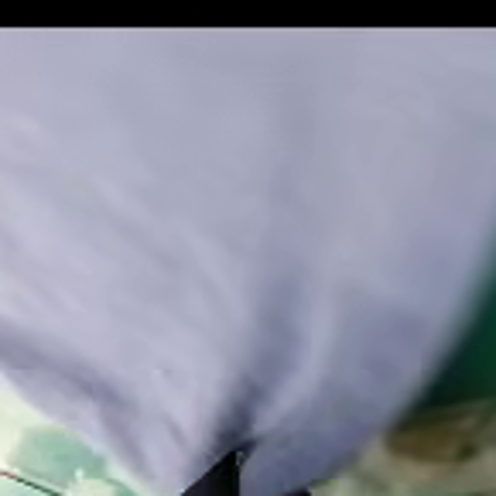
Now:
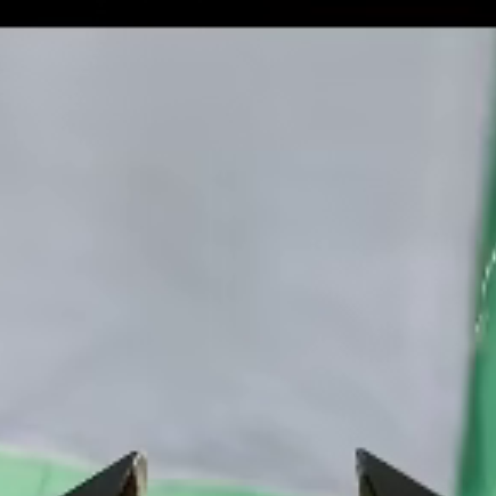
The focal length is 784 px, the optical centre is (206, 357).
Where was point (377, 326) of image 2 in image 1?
out of view
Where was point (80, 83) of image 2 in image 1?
out of view
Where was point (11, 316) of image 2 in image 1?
out of view
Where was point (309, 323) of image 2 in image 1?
out of view
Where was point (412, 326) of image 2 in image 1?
out of view
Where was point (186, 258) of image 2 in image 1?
out of view
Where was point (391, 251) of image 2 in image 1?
out of view
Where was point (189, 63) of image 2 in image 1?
out of view
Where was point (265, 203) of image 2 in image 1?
out of view
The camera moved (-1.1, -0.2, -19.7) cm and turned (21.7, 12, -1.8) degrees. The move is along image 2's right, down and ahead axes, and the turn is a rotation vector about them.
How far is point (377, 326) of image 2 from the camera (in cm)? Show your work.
In image 1: out of view, so can't triangulate
Depth by eye ≈ 27.0 cm
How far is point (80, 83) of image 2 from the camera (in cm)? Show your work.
In image 1: out of view, so can't triangulate
Depth by eye ≈ 26.7 cm
